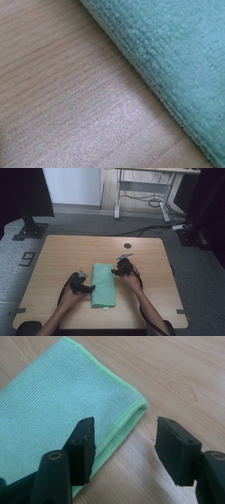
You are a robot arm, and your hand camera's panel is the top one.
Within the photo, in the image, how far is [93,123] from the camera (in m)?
0.103

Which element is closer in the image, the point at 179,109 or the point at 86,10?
the point at 179,109

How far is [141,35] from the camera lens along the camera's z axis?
0.099 m

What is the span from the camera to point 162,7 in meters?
0.105

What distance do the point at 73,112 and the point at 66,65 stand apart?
0.020 meters

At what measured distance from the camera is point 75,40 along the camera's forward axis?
0.119 m

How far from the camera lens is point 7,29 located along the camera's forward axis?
0.120 m

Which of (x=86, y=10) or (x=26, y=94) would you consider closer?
(x=26, y=94)

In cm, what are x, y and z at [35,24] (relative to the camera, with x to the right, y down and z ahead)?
(-3.1, -2.4, 12.2)

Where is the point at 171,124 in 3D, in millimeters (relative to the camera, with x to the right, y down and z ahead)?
(20, 14, 104)

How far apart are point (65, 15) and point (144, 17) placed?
39 mm

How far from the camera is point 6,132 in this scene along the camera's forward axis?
0.324 feet

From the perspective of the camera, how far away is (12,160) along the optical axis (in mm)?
94

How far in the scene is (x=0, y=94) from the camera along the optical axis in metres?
0.106

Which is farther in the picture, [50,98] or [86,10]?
[86,10]

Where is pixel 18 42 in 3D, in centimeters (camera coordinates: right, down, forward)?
(-3.7, -1.6, 11.7)

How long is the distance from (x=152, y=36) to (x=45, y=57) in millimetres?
42

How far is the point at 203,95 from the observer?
0.309 ft

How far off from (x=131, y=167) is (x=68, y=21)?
0.211 feet

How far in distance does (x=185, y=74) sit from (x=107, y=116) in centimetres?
3.0

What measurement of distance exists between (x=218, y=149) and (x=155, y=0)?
53mm
